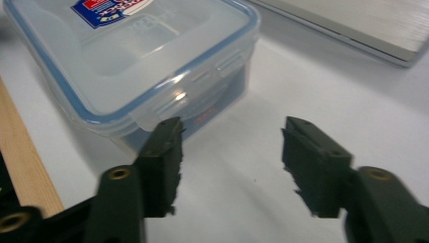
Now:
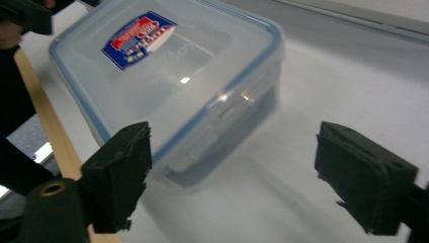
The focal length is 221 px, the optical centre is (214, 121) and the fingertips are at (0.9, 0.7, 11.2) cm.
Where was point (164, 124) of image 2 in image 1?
[134, 83]
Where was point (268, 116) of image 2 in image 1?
[236, 100]
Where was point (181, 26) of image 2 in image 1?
out of view
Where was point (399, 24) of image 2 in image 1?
[354, 37]
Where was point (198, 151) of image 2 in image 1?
[167, 112]
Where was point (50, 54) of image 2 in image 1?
[5, 4]
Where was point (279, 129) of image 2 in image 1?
[246, 113]
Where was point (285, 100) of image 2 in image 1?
[253, 88]
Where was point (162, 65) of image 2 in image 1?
[138, 29]
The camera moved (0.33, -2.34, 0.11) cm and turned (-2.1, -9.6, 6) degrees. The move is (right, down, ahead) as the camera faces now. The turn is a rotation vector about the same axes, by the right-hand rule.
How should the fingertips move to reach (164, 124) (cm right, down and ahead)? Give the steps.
Same point in image 1: (134, 83)
Lens distortion: small
Corrected for the turn = (134, 83) rotated by (2.1, 9.6, -6) degrees = (170, 83)
Parallax in y = 83 - 124 = -41 px
Pixels from centre = 83 - 121 = -38 px
Depth = (focal length · move down - pixels from centre · move ahead) / parallax = (221 · (-2.34) - (-38) · 0.11) / (-41) = (-517.14 - (-4.18)) / (-41) = -512.96 / (-41) = 12.5 cm
Right of the camera = (x - centre x) · depth / focal length = (164 - 214) · 12.5 / 221 = -2.8 cm
Down from the camera = (y - centre y) · depth / focal length = (124 - 121) · 12.5 / 221 = 0.2 cm
From the fingertips = (right, down, depth) - fingertips = (-2.8, 0.2, 12.5) - (0.9, 0.7, 11.2) = (-3.7, -0.5, 1.3) cm
Would closing now pinch that exact spot? maybe
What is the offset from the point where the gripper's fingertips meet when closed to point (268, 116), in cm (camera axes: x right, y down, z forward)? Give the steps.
Same point in image 1: (236, 100)
Lens distortion: small
Corrected for the turn = (236, 100) rotated by (2.1, 9.6, -6) degrees = (272, 87)
Parallax in y = 87 - 116 = -29 px
Pixels from centre = 87 - 121 = -34 px
Depth = (focal length · move down - pixels from centre · move ahead) / parallax = (221 · (-2.34) - (-34) · 0.11) / (-29) = (-517.14 - (-3.74)) / (-29) = -513.4 / (-29) = 17.7 cm
Right of the camera = (x - centre x) · depth / focal length = (268 - 214) · 17.7 / 221 = 4.3 cm
Down from the camera = (y - centre y) · depth / focal length = (116 - 121) · 17.7 / 221 = -0.4 cm
From the fingertips = (right, down, depth) - fingertips = (4.3, -0.4, 17.7) - (0.9, 0.7, 11.2) = (3.4, -1.1, 6.5) cm
Would closing now pinch that exact spot? no
